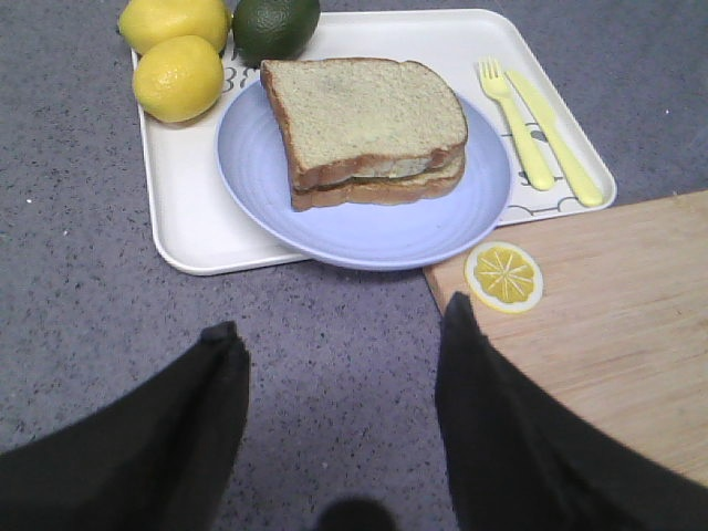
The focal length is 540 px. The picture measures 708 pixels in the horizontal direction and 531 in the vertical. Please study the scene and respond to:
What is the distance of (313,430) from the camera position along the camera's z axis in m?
0.325

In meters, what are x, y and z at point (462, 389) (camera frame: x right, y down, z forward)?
(0.022, 0.030, 0.109)

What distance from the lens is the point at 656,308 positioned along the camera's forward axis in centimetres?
39.7

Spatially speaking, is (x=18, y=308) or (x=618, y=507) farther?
(x=18, y=308)

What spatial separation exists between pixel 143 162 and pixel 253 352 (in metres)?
0.177

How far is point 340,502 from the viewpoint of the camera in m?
0.306

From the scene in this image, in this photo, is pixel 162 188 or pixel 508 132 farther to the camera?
pixel 508 132

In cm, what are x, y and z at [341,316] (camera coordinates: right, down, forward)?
(-0.9, 5.2, 37.0)

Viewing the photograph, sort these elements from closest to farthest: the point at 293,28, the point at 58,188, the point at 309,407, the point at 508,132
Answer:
the point at 309,407, the point at 58,188, the point at 293,28, the point at 508,132

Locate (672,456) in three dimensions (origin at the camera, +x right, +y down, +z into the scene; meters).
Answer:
(0.195, 0.133, 0.337)

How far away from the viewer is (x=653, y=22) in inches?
25.68

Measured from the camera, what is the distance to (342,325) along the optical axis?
36.6 centimetres

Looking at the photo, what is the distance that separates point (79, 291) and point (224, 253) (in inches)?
3.64

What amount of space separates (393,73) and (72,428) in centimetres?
38.5

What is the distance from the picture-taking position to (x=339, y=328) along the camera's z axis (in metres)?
0.365

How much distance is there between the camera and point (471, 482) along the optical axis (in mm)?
100

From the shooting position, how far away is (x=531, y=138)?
48.8 centimetres

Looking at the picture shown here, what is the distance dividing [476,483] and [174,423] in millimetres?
54

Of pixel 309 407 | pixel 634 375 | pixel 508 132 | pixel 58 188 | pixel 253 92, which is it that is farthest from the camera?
pixel 508 132

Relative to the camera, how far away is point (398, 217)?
409 mm

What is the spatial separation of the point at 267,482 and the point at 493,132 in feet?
1.002

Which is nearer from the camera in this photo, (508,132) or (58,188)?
(58,188)

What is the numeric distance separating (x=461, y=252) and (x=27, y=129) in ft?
1.111
